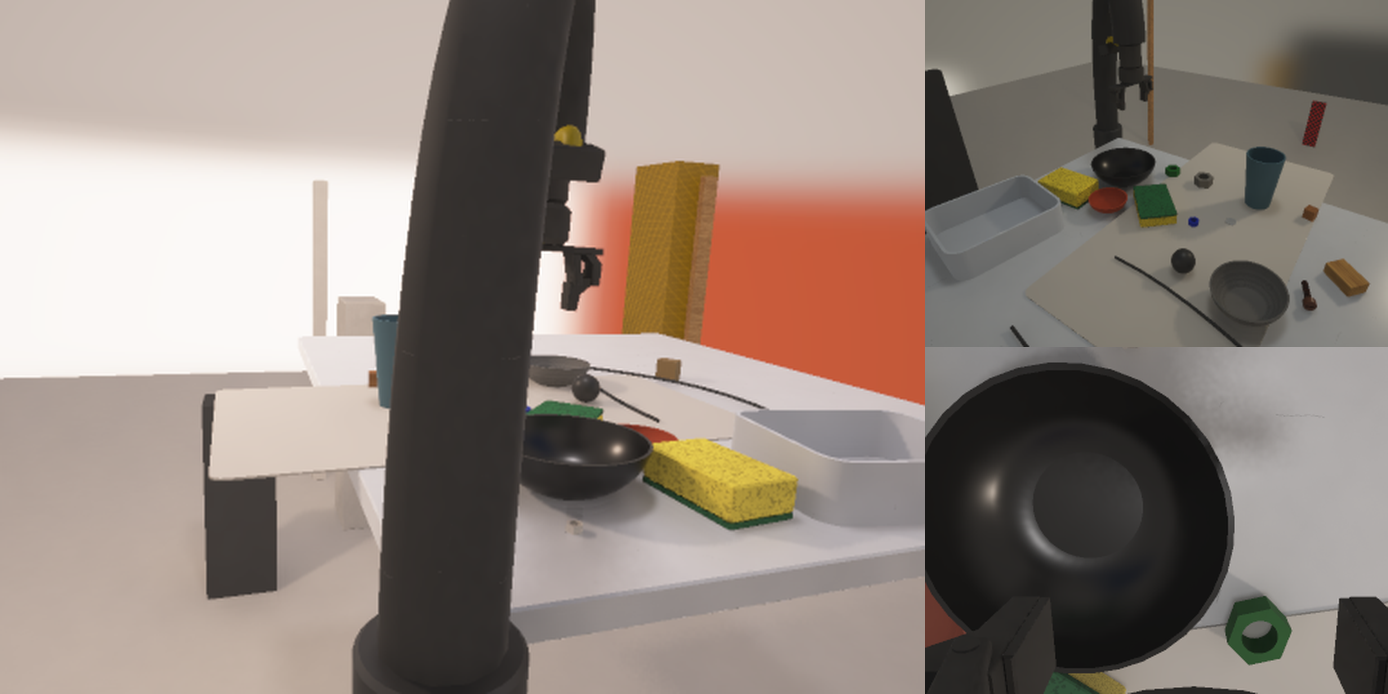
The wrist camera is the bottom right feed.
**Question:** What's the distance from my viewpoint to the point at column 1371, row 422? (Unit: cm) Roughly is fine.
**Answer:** 26 cm

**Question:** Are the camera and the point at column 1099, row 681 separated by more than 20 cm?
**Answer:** Yes

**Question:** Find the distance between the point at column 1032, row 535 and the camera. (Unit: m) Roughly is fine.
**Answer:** 0.28 m

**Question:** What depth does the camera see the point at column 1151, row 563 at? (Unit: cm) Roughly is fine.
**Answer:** 28 cm

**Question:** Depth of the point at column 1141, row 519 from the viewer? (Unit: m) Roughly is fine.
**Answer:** 0.28 m

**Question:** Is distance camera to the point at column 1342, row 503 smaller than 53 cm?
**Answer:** Yes

